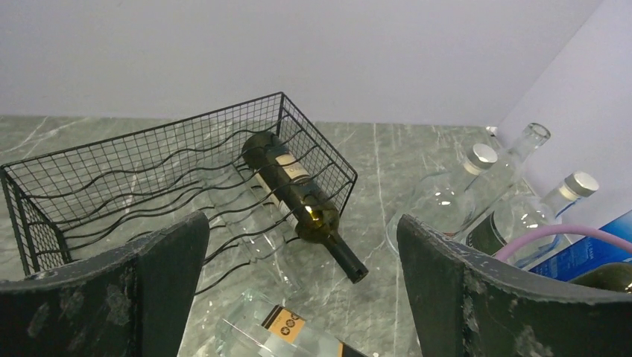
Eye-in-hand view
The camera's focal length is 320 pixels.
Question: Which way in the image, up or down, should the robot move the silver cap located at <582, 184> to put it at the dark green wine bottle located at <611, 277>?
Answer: down

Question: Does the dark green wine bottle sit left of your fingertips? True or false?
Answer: false

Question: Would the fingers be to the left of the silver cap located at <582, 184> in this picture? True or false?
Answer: true

